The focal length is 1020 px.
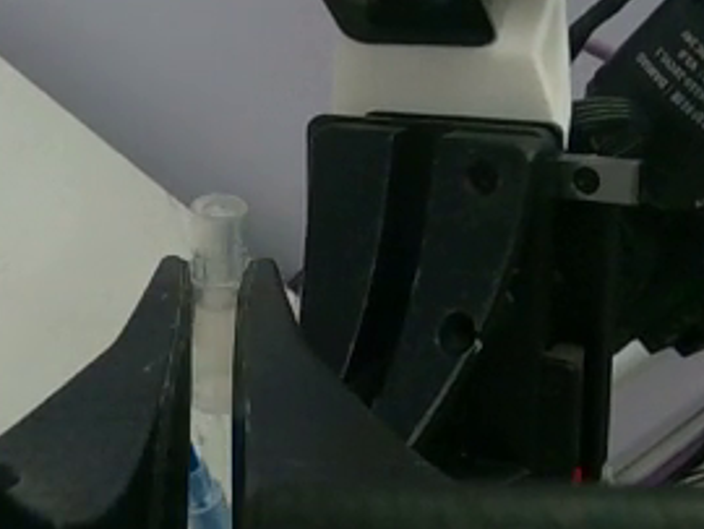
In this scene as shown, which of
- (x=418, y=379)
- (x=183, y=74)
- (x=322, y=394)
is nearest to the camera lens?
(x=322, y=394)

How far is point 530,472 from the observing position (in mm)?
236

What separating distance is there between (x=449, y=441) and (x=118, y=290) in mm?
434

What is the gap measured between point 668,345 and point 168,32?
0.50 m

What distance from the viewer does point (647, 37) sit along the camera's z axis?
0.29 metres

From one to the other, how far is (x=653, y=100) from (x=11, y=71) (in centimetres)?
55.6

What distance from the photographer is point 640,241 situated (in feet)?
1.00

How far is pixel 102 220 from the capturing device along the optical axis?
674mm

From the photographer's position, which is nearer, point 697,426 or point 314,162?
point 314,162

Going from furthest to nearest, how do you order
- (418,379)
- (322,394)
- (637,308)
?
(637,308) > (418,379) > (322,394)

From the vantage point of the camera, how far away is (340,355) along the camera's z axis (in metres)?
0.23

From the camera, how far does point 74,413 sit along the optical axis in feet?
0.29

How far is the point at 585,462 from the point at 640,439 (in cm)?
62.1

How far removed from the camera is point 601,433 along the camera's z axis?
9.64 inches

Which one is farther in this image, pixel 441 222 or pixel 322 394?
pixel 441 222

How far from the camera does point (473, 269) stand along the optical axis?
215 mm

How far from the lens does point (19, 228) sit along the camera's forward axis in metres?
0.61

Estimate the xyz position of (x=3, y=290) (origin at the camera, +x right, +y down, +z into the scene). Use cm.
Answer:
(-19.6, 1.5, 56.1)

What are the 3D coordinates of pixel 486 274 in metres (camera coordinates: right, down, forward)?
(0.027, 0.002, 0.214)

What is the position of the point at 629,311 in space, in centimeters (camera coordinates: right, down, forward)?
(9.1, 1.5, 34.8)

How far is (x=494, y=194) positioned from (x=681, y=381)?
2.114ft

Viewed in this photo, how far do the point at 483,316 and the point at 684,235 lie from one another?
0.488 feet
